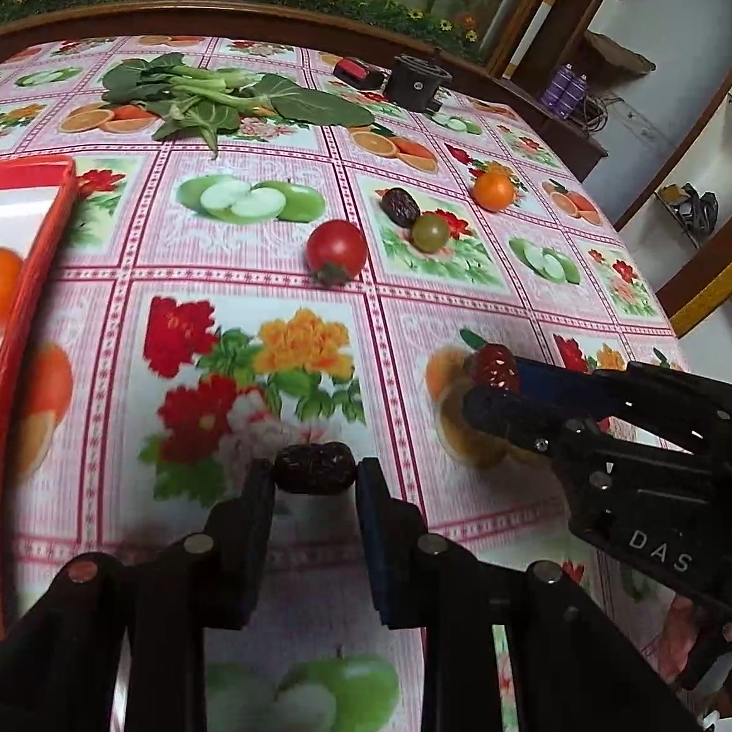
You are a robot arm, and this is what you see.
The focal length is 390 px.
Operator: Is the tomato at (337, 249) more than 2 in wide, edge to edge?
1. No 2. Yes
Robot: 1
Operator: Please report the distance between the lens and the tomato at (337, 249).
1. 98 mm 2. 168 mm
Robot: 2
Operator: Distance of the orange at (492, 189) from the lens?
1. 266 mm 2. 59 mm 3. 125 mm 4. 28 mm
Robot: 1
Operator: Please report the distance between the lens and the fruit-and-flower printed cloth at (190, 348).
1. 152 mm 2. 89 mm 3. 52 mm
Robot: 1
